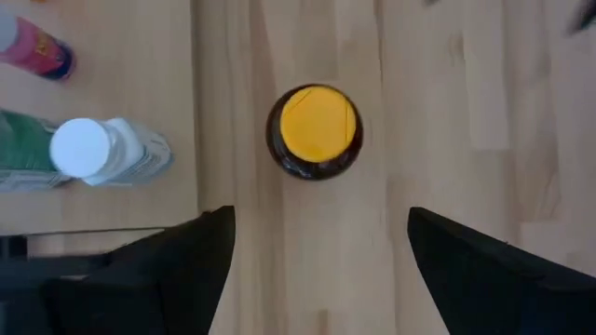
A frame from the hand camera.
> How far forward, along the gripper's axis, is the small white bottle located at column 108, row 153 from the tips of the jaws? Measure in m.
0.087 m
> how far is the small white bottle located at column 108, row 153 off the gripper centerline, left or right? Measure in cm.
left: 13.3 cm
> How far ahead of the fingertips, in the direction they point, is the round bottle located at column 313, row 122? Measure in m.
0.088 m
